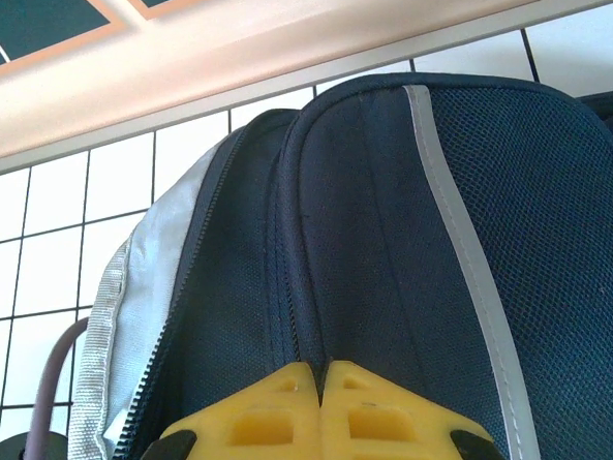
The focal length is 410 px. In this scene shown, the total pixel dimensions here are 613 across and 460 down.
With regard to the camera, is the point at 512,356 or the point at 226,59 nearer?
the point at 512,356

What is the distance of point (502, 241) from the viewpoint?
136 mm

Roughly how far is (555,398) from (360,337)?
62 millimetres

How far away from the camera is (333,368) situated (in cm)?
8.5

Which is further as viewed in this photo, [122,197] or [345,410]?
[122,197]

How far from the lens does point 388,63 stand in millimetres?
402

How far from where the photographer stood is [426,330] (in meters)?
0.130

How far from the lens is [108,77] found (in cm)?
44.1

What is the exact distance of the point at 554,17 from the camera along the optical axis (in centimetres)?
36.2

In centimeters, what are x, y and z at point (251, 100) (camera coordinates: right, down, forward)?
(-6.0, -14.1, 44.9)

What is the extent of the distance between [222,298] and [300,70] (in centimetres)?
36.4

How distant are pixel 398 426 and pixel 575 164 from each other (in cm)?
12.4

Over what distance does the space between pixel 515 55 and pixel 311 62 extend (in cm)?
19.5

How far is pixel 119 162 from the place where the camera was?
1.612ft

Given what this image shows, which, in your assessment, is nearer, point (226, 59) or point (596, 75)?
point (596, 75)

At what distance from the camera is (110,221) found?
0.472m

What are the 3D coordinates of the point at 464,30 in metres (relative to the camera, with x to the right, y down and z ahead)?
(0.150, -0.189, 0.385)
